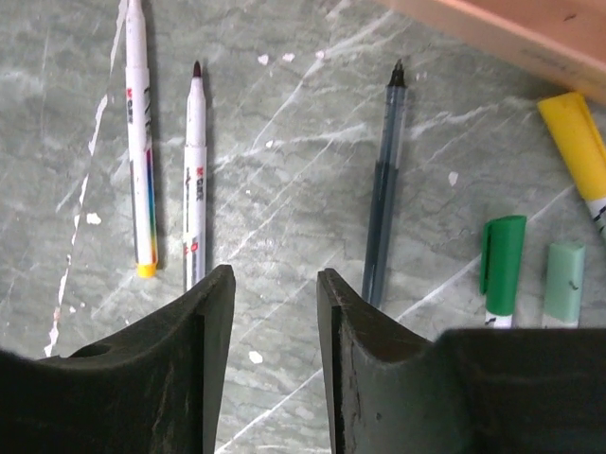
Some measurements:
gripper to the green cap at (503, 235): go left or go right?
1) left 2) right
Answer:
2) right
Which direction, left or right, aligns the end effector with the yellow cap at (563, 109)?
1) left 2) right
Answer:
2) right
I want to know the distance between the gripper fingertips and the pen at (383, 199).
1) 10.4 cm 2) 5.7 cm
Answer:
2) 5.7 cm
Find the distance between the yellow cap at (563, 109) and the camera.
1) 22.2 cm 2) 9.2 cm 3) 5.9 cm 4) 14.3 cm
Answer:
4) 14.3 cm
